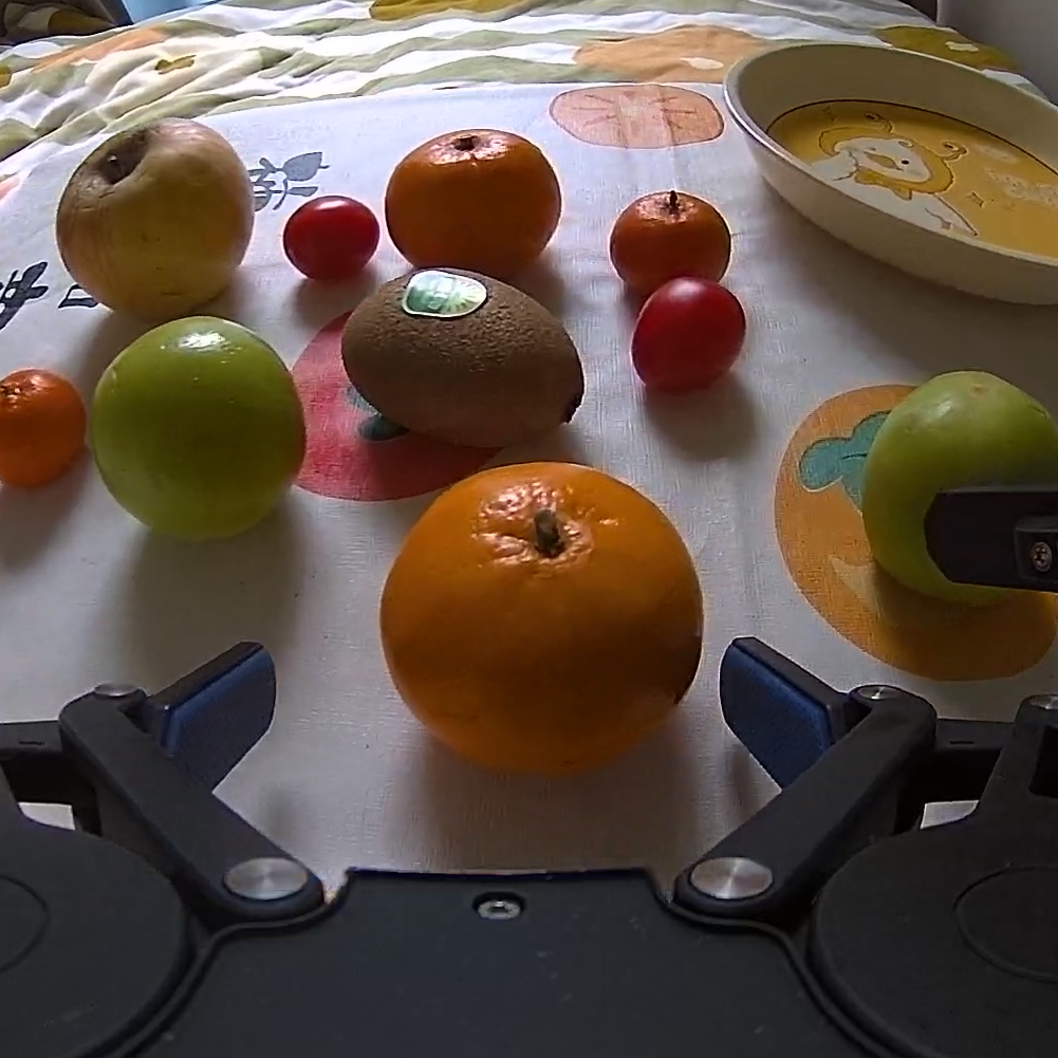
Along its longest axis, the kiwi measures 2.5 inches.
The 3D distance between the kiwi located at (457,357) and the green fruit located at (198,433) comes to 2.5 inches.
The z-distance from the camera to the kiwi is 7.5 inches.
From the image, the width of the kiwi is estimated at 1.7 inches.
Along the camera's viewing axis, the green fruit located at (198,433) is 6.7 inches out.
